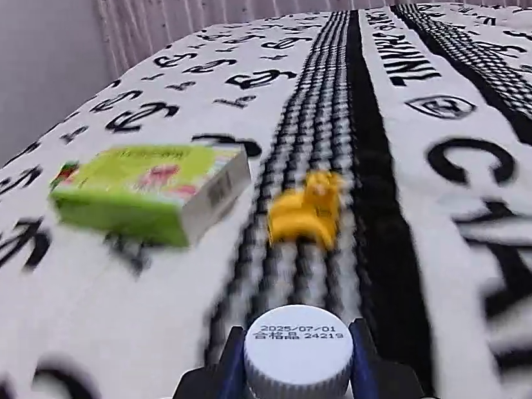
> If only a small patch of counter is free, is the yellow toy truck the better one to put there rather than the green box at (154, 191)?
yes
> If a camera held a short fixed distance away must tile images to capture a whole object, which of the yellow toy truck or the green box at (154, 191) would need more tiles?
the green box
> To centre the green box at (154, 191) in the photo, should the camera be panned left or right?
left
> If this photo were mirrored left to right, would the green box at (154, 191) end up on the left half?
no
